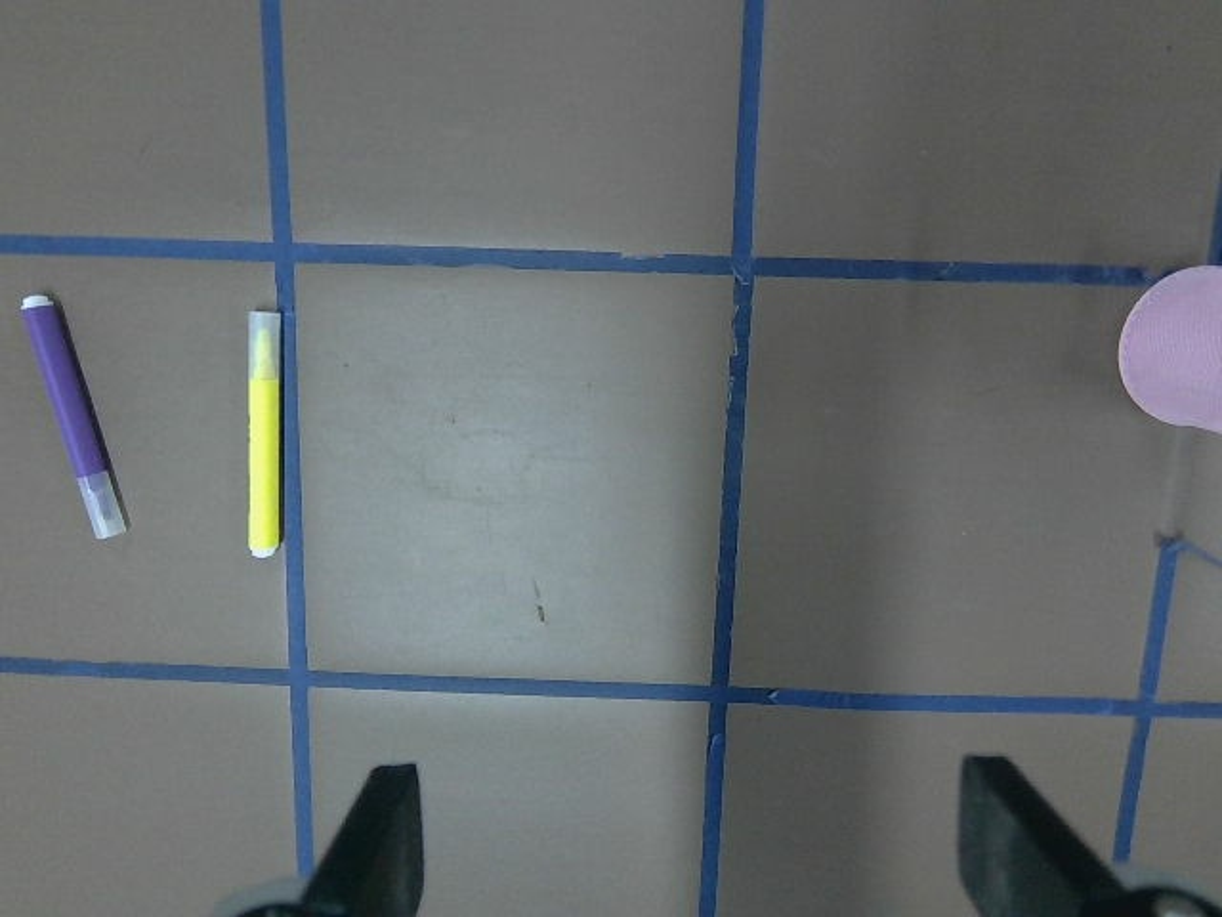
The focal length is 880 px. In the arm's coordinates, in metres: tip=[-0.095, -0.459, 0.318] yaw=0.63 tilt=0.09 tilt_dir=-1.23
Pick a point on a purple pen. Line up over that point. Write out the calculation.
Purple pen: pixel (73, 415)
Spot straight below the gripper: (653, 455)
Error right in the image ≈ -0.311 m
Error up in the image ≈ 0.026 m
Image right, in the arm's axes = (cos(yaw), sin(yaw)) = (cos(0.63), sin(0.63)) = (0.808, 0.589)
Image up, in the arm's axes = (-sin(yaw), cos(yaw)) = (-0.589, 0.808)
Move = error right × image right + error up × image up = -0.311 × (0.808, 0.589) + 0.026 × (-0.589, 0.808) = (-0.267, -0.162) m
Target = tip + move = (-0.095, -0.459) + (-0.267, -0.162) = (-0.362, -0.621) m
Distance to move = √((-0.267)² + (-0.162)²) = 0.312 m
Lined up before moving (within 0.02 m)? 0.312 ≥ 0.02, so no
